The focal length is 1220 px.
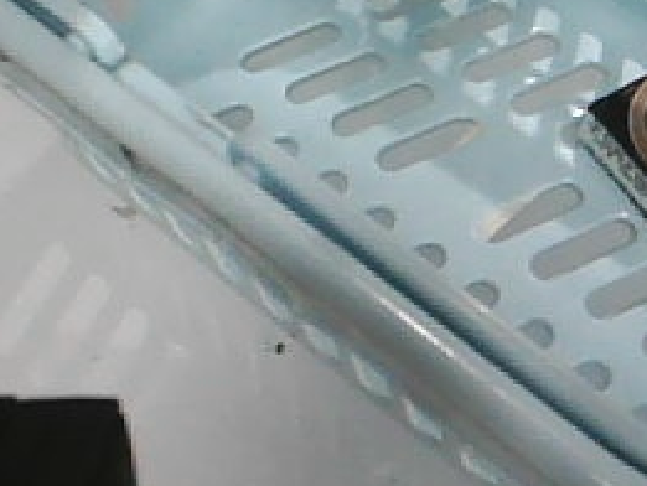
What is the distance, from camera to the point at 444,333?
19.9cm

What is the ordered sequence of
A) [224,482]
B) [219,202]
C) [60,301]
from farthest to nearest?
1. [60,301]
2. [224,482]
3. [219,202]

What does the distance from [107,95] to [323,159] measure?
0.200 meters

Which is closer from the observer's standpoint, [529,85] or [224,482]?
[224,482]

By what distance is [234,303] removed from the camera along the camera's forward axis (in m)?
0.410

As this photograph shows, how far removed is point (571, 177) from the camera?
41.2cm

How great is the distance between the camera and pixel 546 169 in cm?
41.4

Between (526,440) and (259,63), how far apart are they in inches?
10.81

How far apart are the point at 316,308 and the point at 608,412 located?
0.052 metres

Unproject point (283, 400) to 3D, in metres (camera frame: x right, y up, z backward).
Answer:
(-0.012, -0.050, -0.395)

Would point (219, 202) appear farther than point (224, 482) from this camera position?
No

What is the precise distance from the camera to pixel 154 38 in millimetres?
444

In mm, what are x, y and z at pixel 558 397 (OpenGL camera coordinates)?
(37, -24, -193)

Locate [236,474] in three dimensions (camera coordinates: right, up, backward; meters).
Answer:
(-0.026, -0.071, -0.386)

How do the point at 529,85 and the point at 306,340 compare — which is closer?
the point at 306,340

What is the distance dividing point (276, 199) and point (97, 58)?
4.9 cm

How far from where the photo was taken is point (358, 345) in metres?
0.209

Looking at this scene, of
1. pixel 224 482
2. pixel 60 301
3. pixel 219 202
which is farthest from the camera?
pixel 60 301

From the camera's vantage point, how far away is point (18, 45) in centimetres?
23.6

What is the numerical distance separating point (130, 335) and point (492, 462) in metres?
0.226

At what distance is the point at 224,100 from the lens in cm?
43.6

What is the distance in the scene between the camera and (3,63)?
0.242 metres

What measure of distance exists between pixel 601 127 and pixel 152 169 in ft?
0.691
